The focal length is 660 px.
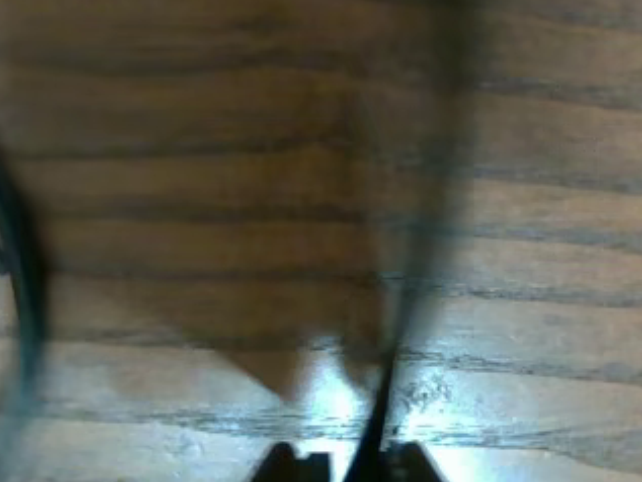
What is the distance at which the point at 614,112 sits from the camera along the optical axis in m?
0.098

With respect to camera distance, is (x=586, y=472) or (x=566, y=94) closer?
(x=566, y=94)

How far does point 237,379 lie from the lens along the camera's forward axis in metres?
0.109

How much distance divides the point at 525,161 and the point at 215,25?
0.163 feet

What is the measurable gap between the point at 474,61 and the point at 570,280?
0.039 m

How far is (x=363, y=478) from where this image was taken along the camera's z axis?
0.374ft

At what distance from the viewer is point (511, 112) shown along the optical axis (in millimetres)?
97

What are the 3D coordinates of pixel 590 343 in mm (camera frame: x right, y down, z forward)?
(46, 17, 110)

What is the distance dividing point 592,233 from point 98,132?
77mm

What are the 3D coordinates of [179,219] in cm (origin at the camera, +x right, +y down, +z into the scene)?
(-2.1, -0.3, 10.0)

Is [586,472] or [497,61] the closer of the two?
[497,61]

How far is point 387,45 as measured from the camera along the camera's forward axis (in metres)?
0.094

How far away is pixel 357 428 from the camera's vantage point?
11.3 centimetres

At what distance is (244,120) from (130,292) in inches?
1.27

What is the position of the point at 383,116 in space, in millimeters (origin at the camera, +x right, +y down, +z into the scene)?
(9, -18, 97)

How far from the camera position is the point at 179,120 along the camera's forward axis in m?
0.096

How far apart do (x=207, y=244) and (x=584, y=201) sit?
59 millimetres

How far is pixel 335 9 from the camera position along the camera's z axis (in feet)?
0.301

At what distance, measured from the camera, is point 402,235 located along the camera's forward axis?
0.102 meters

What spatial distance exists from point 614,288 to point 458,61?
46 millimetres
